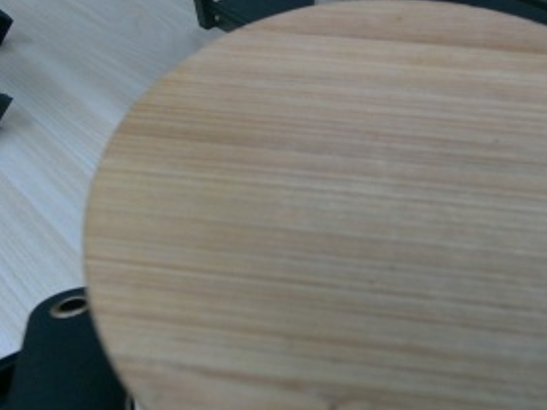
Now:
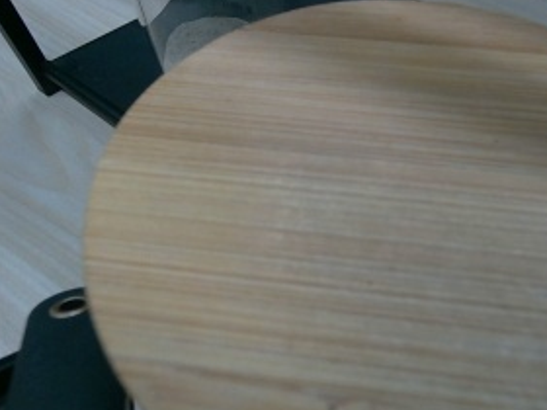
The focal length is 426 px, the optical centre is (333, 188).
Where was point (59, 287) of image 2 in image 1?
hidden
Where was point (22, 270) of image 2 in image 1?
hidden
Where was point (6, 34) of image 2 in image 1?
out of view
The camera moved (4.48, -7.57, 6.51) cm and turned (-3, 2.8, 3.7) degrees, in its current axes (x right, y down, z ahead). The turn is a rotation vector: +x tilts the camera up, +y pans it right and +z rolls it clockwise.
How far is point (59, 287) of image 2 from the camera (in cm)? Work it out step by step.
Match in image 1: hidden, so can't triangulate
Depth: about 17.2 cm
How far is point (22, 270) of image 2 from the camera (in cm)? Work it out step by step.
Match in image 1: hidden, so can't triangulate
Depth: about 17.6 cm
